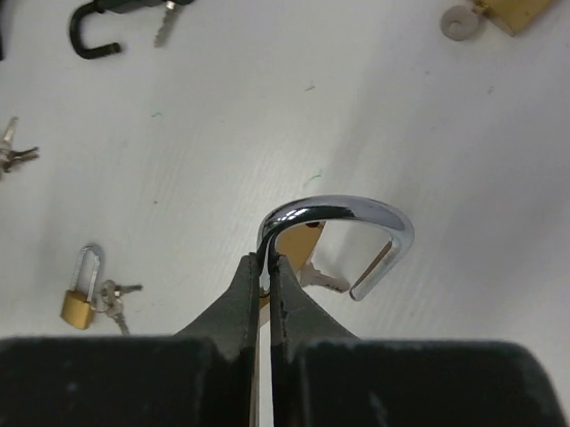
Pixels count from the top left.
<question>Which sits in front relative to the camera, the point at (169,341) or the point at (311,22)?</question>
<answer>the point at (169,341)</answer>
<question>What depth does the camera see the point at (487,202) at?</question>
<answer>23.3 cm</answer>
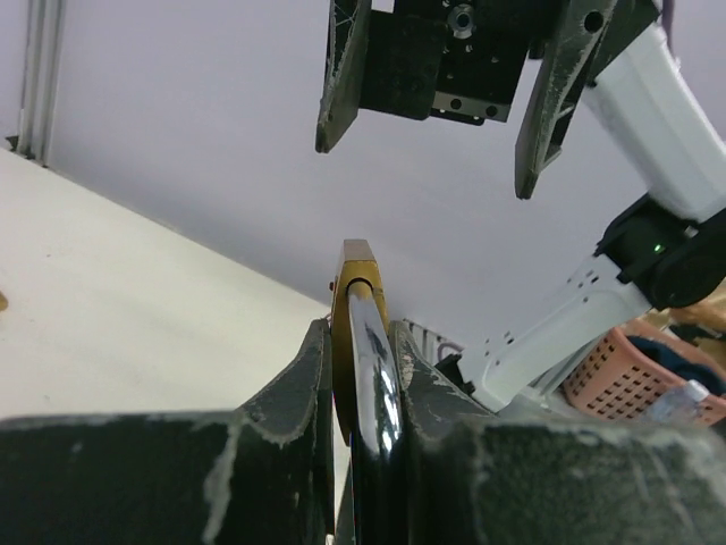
<question>Which sits in front relative to the camera, the point at (636,282) or the point at (295,124)?</question>
<answer>the point at (636,282)</answer>
<question>What depth does the camera see the point at (517,299) at?</question>
<answer>79.2 cm</answer>
